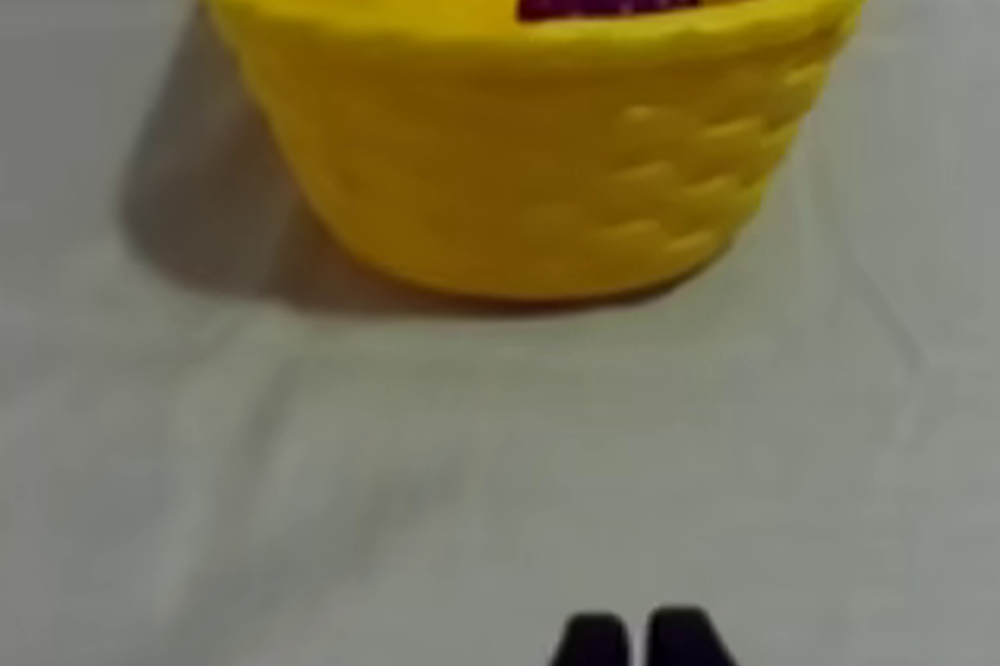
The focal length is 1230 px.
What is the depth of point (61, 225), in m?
0.41
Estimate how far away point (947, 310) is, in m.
0.39
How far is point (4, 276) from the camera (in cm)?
39.5
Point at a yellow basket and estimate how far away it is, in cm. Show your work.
Pixel: (496, 172)
Edge pixels: (219, 31), (853, 31)
Size in the image = 853 - 219 = 634 px
Real size ≈ 17.1 cm
Distance from the camera = focal length · real size / size in the image = 1230 · 17.1 / 634 = 33.2 cm
